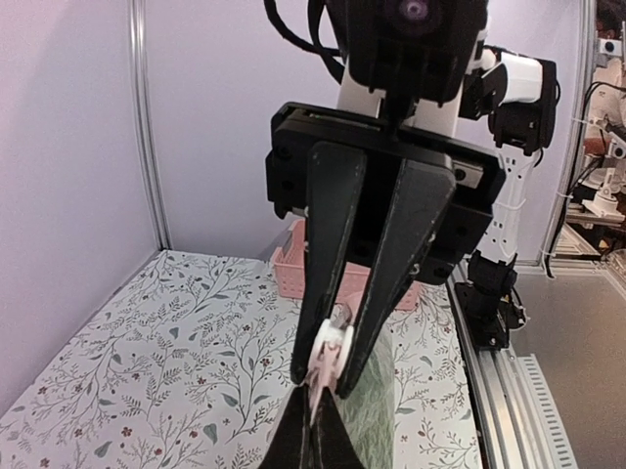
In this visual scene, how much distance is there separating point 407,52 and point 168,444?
480mm

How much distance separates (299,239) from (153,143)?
44.6cm

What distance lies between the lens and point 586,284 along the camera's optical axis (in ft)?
2.072

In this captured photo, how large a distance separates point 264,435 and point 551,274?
0.743 m

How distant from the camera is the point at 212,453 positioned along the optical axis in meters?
0.347

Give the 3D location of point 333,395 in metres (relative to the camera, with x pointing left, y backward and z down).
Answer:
(-0.006, -0.086, 0.046)

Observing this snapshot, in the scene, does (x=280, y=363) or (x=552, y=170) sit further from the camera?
(x=552, y=170)

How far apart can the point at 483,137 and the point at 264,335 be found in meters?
0.611

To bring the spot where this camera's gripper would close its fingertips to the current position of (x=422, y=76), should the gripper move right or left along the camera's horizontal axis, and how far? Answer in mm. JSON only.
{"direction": "right", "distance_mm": 33}

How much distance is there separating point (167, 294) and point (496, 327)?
2.147 ft

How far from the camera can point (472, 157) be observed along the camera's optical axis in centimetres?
12.2

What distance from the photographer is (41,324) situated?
1.489ft

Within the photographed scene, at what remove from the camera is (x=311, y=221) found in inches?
4.17

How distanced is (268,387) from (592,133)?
84.7 centimetres

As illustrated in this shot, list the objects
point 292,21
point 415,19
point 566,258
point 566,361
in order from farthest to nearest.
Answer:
point 566,258 > point 292,21 > point 566,361 > point 415,19

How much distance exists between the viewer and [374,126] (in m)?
0.128

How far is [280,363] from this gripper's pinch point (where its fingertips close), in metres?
0.435

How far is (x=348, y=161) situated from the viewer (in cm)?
11.3

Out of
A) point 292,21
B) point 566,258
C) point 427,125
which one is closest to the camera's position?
point 427,125

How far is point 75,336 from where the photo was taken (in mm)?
513

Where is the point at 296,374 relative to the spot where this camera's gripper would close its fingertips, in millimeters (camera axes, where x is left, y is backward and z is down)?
(4, 3, -10)

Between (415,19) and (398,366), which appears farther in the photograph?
(398,366)

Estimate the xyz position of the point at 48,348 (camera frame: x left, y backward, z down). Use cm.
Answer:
(48.8, -46.3, 22.1)

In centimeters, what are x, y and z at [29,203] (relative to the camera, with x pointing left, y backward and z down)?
(47.9, -43.1, -4.5)

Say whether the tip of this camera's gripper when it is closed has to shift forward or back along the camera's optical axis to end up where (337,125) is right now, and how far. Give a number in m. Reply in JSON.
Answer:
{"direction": "forward", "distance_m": 0.034}

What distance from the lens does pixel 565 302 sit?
0.583 meters
